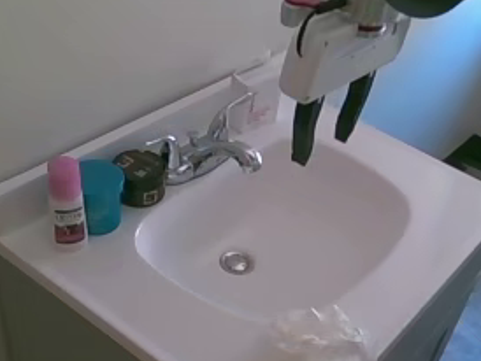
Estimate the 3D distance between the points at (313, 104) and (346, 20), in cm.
8.9
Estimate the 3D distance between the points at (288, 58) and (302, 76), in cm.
2.3
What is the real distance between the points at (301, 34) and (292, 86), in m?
0.05
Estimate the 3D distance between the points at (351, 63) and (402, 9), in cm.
15.2
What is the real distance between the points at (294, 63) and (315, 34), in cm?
3.5
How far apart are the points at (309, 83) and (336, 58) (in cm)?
4.5
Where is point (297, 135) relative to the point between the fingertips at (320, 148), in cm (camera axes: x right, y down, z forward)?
-3.0, -0.4, -5.5
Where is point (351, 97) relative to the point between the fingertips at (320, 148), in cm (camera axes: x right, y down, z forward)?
3.6, -5.8, -1.1
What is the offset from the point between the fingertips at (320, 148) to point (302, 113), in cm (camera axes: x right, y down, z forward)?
-2.6, -2.4, -8.0
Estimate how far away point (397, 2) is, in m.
0.57
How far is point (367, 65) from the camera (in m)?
0.76
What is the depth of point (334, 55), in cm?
69.4
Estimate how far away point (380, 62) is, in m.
0.78
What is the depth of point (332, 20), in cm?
67.7
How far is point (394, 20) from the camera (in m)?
0.69
